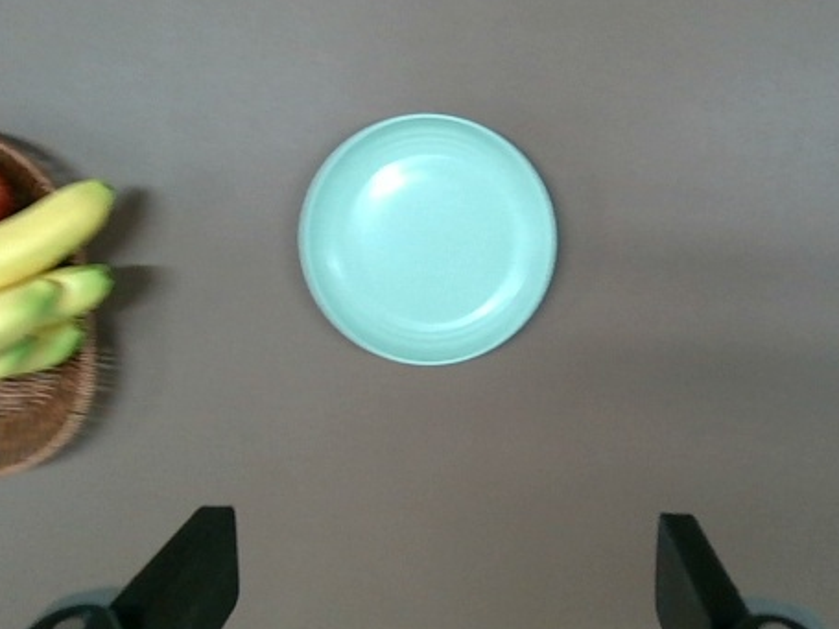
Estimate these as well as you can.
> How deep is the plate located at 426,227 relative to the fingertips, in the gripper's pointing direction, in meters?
0.426
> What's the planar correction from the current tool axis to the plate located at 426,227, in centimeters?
left by 4.4, then up by 7.0
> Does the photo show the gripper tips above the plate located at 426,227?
no
